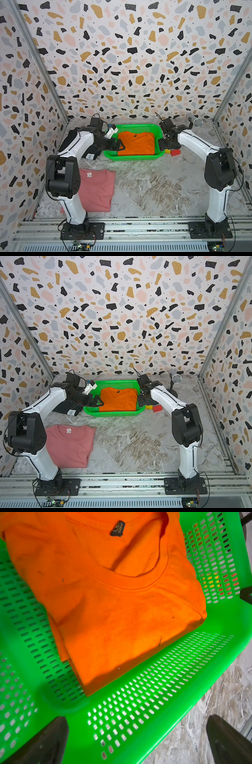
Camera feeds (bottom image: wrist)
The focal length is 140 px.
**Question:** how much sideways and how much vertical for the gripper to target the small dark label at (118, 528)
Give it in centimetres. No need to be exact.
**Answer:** 3 cm to the left, then 13 cm up

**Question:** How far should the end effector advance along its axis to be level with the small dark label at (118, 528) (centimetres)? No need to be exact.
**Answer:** 16 cm

